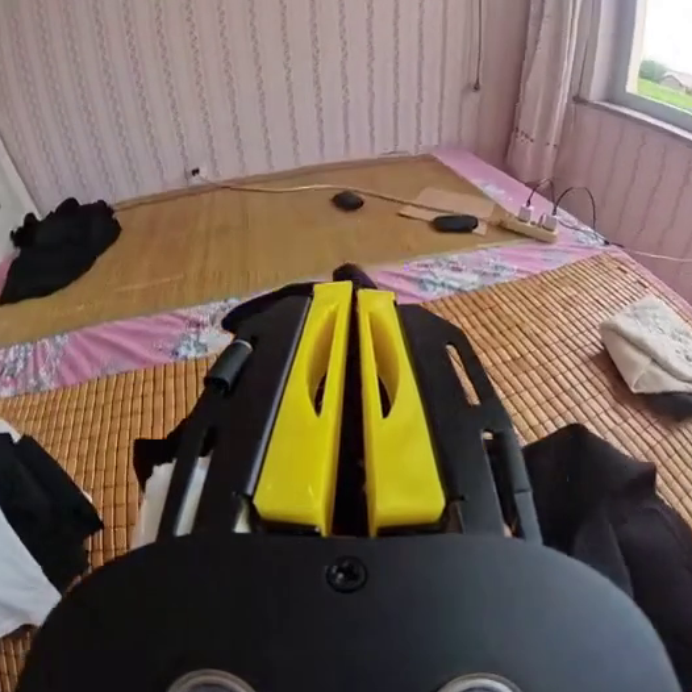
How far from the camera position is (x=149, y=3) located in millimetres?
827

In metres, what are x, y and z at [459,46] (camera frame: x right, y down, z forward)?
(0.529, -1.372, 1.296)

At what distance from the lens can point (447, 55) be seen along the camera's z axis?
1317 millimetres

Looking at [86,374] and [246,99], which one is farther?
[246,99]

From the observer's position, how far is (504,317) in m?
0.789

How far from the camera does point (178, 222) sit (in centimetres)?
118.1

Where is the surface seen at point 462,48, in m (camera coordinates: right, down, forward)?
(0.544, -1.373, 1.303)

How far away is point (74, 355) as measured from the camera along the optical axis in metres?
0.747

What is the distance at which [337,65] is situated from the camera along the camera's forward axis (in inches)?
48.50

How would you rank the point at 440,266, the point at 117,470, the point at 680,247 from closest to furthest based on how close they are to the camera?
the point at 117,470
the point at 440,266
the point at 680,247

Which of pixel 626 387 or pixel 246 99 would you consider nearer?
pixel 626 387

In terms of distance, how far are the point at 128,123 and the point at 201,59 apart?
38.1cm

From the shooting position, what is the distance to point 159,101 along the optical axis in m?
1.115

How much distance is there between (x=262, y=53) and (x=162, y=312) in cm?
107.3

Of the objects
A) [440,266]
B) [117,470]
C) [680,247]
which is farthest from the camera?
[680,247]

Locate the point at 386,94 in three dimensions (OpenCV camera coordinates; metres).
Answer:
(0.172, -1.109, 1.386)

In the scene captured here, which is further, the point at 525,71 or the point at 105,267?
the point at 525,71

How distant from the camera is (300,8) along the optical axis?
1.018 meters

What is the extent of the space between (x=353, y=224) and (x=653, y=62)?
1734 millimetres

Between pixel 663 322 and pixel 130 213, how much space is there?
1.743 metres

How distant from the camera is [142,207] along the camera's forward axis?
1.303m

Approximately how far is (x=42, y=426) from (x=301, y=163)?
1.396 m

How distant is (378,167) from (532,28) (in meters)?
1.163
